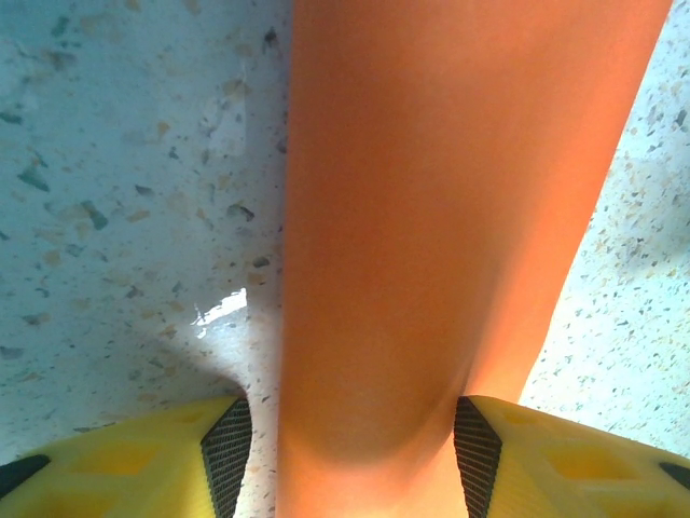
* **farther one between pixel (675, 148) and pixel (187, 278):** Pixel (675, 148)
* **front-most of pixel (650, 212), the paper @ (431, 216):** The paper @ (431, 216)
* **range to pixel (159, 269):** 71mm
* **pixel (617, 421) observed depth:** 178mm
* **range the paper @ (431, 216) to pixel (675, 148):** 79mm
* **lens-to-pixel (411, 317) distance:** 88mm
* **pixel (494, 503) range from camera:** 68mm
